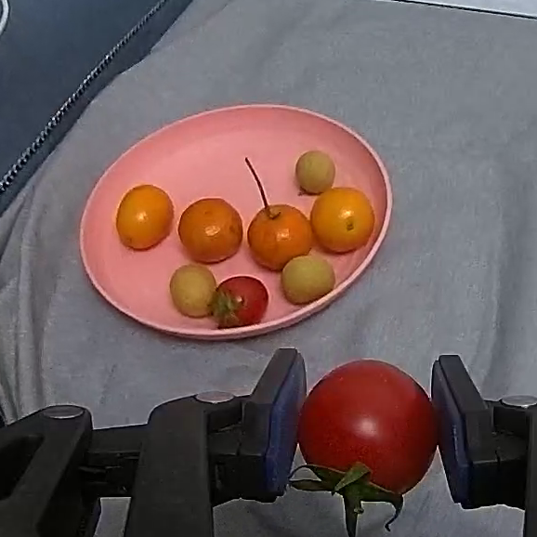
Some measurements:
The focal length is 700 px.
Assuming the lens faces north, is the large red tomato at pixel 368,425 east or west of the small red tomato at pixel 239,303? East
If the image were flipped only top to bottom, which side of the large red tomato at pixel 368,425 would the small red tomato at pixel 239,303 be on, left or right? Left
